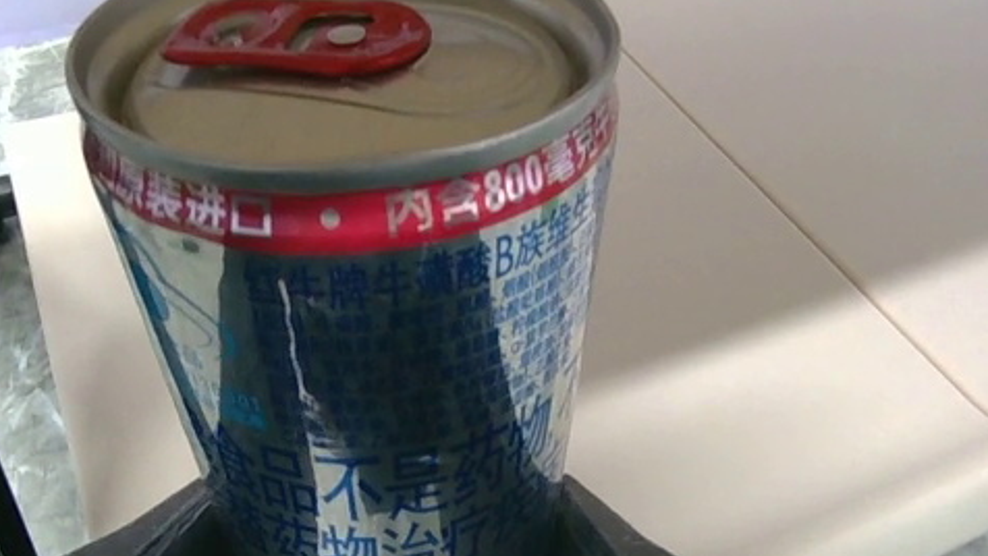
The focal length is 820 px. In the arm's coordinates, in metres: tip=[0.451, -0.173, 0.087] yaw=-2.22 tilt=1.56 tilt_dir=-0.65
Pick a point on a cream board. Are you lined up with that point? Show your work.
Cream board: pixel (766, 428)
Spot straight below the gripper: (396, 489)
Error right in the image: about 0.096 m
Error up in the image: about 0.049 m
Image right, in the arm's axes = (cos(yaw), sin(yaw)) = (cos(-2.22), sin(-2.22)) = (-0.605, -0.797)
Image up, in the arm's axes = (-sin(yaw), cos(yaw)) = (0.797, -0.605)
Move = error right * image right + error up * image up = 0.096 * (-0.605, -0.797) + 0.049 * (0.797, -0.605) = (-0.019, -0.106) m
New position = tip + move = (0.451, -0.173) + (-0.019, -0.106) = (0.432, -0.279) m
Distance to move = sqrt((-0.019)^2 + (-0.106)^2) = 0.108 m
Lined up (within 0.02 m)? 0.108 >= 0.02, so no
